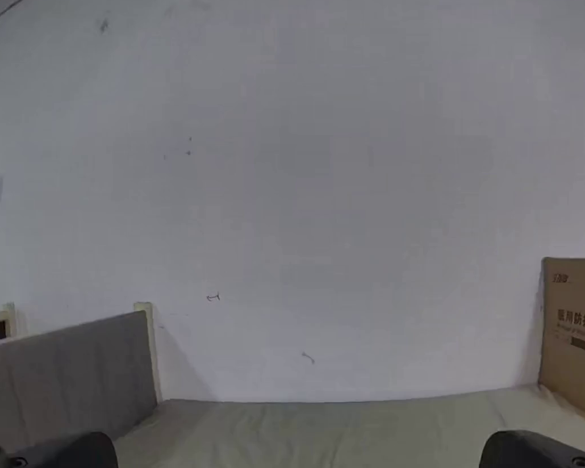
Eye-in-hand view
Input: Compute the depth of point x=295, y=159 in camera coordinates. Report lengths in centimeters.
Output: 114.0
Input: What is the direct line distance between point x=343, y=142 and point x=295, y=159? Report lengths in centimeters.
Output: 18.3
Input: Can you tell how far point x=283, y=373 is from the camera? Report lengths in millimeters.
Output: 1068
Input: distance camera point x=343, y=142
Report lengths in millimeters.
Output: 1129
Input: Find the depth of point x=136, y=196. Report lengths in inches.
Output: 47.2
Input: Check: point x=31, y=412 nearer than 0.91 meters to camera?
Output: Yes.
